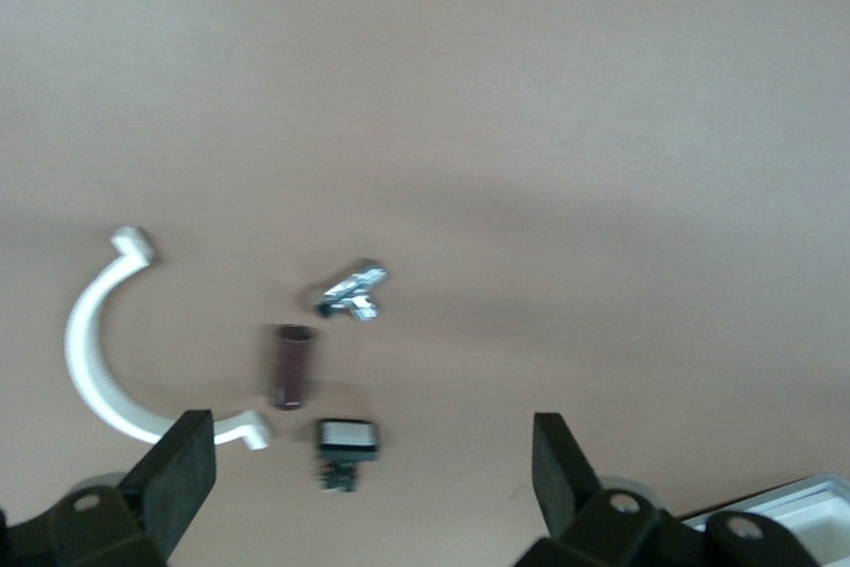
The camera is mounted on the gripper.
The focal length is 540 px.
How much approach distance remains between the fingertips and the white curved clamp at (110, 402)? Use centimetres. A rough figure will do. 24cm
What side-to-side motion aligns the claw with the white curved clamp at (110, 402)? Use centimetres. A rough figure will do. left by 22cm
